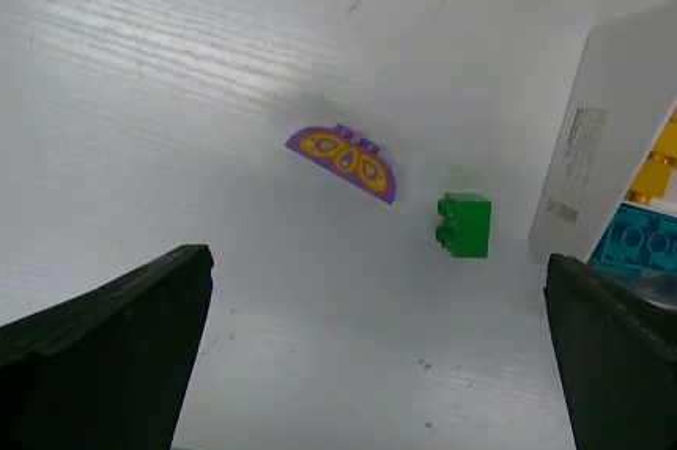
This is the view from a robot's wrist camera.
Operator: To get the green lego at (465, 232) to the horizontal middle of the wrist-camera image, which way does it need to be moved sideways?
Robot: left
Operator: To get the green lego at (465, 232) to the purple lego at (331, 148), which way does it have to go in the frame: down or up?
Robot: up
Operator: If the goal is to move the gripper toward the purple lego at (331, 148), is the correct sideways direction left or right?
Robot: left
